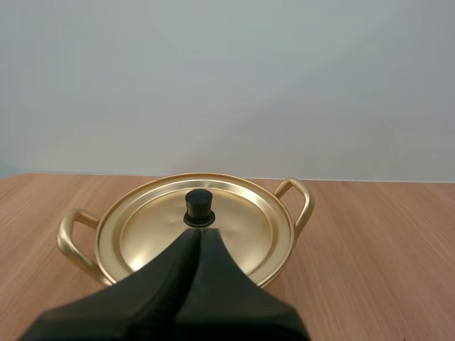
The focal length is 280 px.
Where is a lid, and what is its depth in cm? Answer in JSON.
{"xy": [234, 221], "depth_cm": 24.7}
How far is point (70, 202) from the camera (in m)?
0.382
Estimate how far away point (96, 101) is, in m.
0.391
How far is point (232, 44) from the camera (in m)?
0.353
